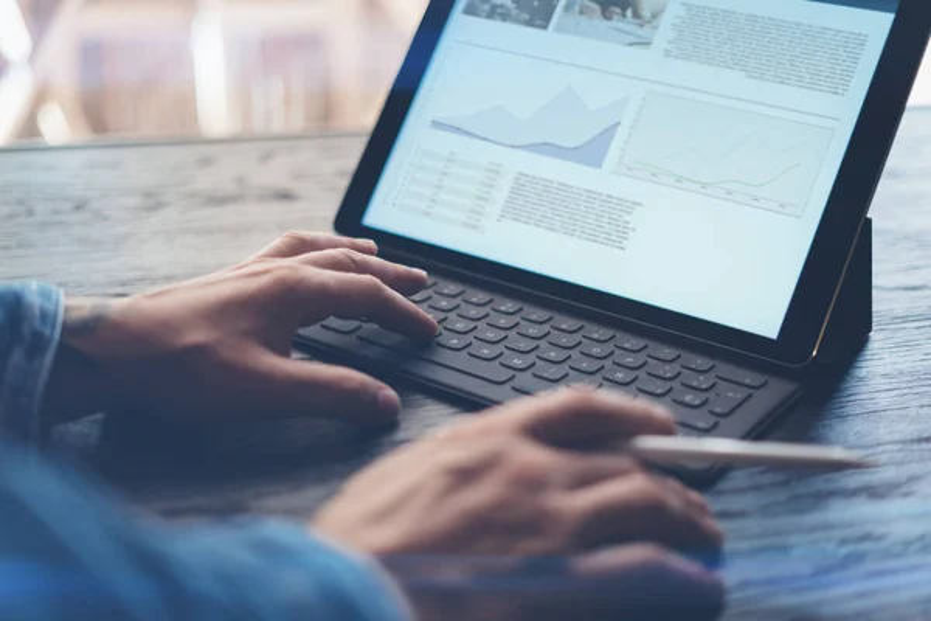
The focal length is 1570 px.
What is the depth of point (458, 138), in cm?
80.4
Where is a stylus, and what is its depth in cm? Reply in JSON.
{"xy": [740, 452], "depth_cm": 57.9}
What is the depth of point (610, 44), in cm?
77.4
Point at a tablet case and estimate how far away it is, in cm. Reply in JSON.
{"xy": [851, 308], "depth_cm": 72.0}
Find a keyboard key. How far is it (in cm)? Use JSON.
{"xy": [436, 356], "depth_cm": 71.4}
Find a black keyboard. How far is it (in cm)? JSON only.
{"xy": [554, 359], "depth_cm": 70.0}
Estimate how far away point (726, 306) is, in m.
0.702
